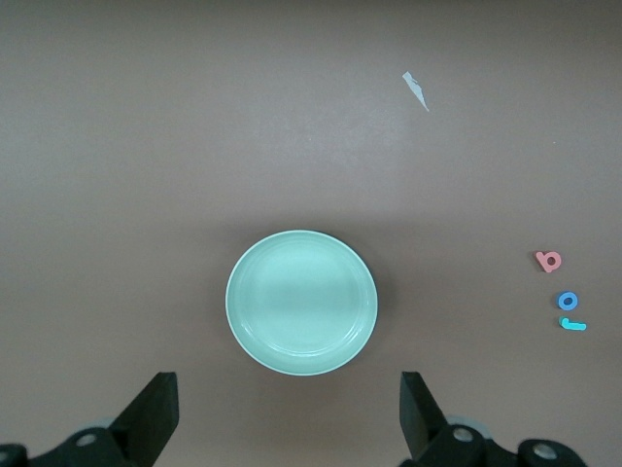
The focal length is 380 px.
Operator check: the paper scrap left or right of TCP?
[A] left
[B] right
[B]
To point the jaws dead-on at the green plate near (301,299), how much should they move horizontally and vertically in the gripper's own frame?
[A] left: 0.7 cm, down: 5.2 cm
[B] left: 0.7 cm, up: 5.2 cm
[A]
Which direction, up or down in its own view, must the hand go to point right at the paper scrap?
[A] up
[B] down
[A]
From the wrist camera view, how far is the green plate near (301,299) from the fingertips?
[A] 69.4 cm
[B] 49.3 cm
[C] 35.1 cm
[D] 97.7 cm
[C]
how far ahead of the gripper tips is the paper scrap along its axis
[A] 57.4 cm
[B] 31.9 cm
[B]
